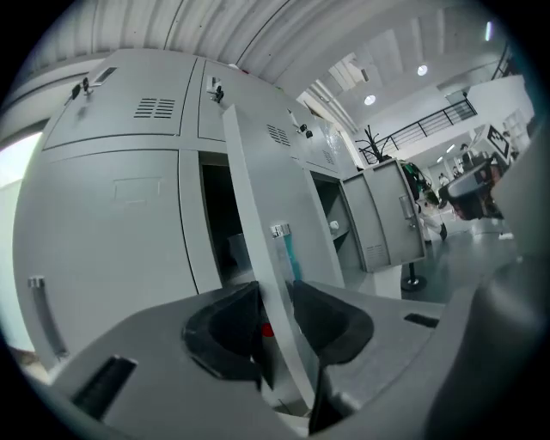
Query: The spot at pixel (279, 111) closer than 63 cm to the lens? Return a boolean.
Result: True
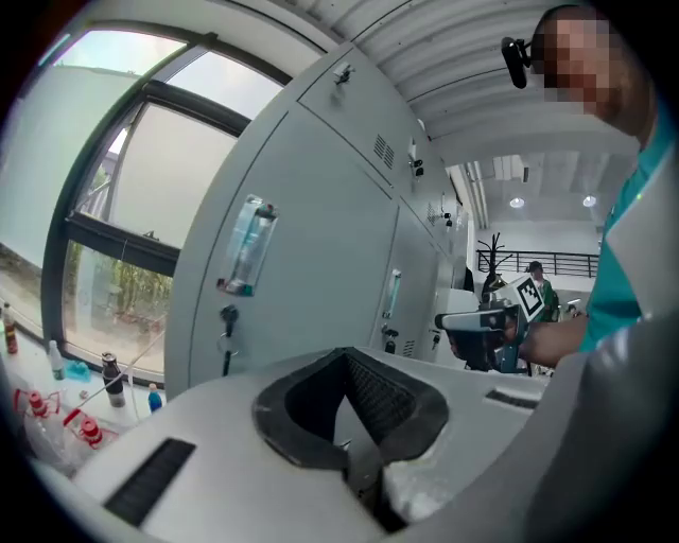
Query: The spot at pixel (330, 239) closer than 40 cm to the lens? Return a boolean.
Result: True
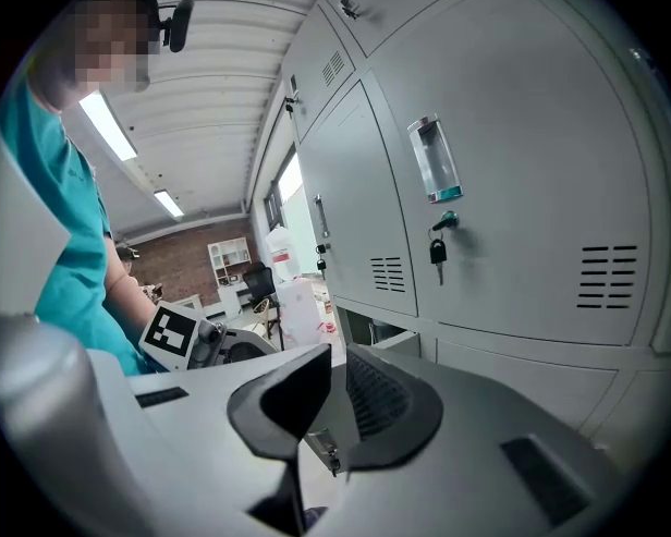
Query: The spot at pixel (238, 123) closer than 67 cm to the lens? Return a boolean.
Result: False
